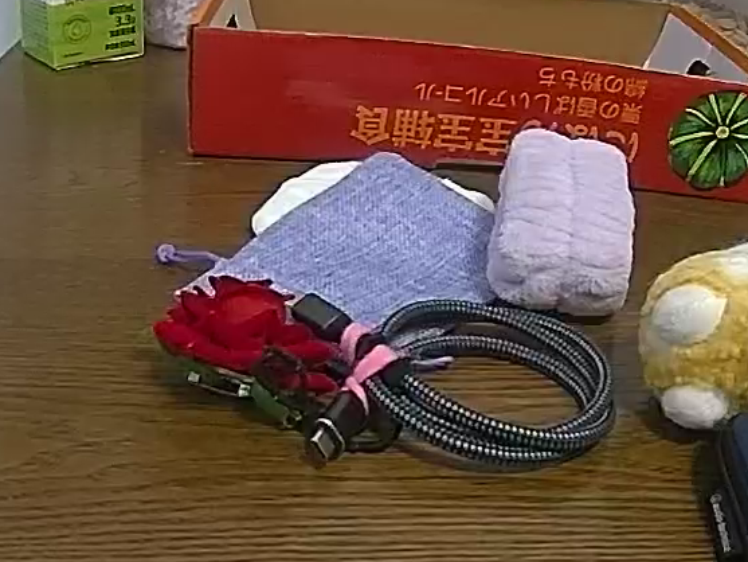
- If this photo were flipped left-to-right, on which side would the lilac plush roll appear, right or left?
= left
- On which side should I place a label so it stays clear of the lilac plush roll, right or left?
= left
